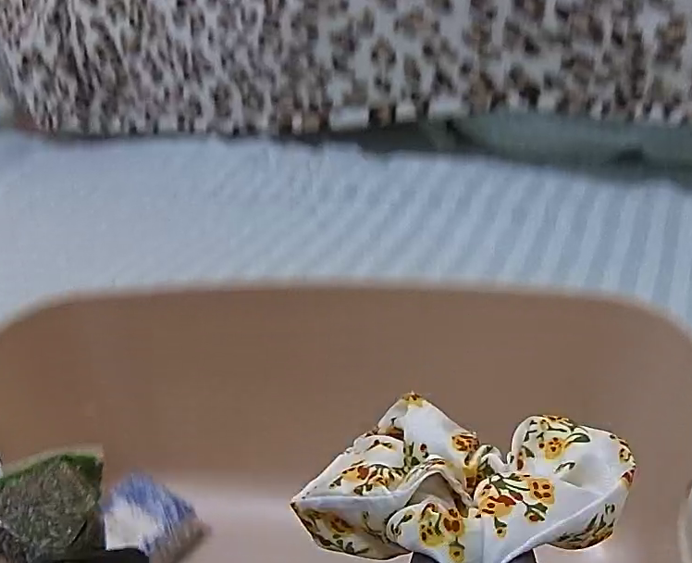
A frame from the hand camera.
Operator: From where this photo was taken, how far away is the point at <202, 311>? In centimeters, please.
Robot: 28
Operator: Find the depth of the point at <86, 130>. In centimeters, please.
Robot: 82
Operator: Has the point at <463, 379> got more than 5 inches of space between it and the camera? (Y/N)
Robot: Y
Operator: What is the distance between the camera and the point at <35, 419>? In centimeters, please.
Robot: 29
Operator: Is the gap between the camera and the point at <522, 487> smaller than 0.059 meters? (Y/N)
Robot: N
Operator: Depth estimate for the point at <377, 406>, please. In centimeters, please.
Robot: 28
